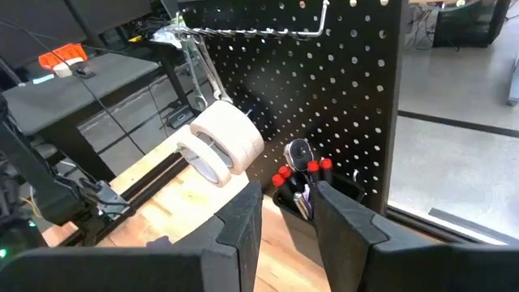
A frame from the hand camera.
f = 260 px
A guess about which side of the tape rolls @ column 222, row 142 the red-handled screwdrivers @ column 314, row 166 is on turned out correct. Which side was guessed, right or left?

Right

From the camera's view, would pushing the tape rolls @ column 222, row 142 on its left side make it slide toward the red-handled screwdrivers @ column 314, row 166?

Yes

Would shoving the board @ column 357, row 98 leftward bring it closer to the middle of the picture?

Yes

